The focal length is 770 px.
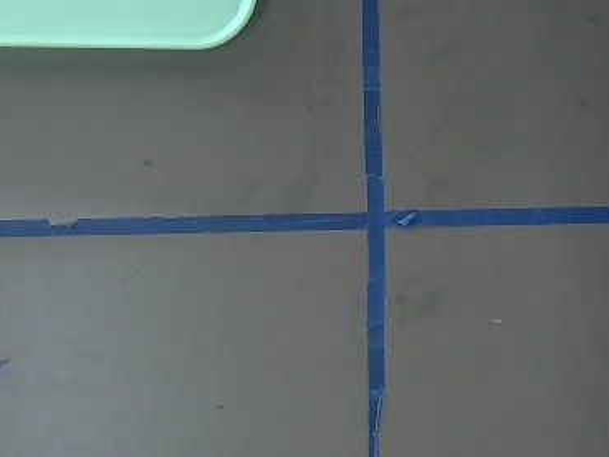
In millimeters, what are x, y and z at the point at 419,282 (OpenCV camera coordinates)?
(68, 32, 452)

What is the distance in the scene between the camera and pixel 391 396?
0.455m

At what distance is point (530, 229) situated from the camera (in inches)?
17.77

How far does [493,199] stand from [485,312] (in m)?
0.067

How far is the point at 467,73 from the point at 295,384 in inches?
8.19

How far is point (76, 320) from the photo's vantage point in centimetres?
44.9

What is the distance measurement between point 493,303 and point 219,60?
0.702 feet

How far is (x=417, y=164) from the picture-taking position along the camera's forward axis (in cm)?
44.9

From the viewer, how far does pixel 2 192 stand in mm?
445

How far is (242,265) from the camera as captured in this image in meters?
0.449

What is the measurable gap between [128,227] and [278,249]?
0.289 feet

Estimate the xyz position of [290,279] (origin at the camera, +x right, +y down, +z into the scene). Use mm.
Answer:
(-8, 30, 450)

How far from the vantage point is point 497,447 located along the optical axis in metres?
0.457

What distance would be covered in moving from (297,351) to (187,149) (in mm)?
134

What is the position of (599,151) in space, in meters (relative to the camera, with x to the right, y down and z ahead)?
(0.173, -0.045, 0.450)

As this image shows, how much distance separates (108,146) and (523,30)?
24.8 centimetres

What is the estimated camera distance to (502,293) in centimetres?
45.3

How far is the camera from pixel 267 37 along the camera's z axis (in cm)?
44.4
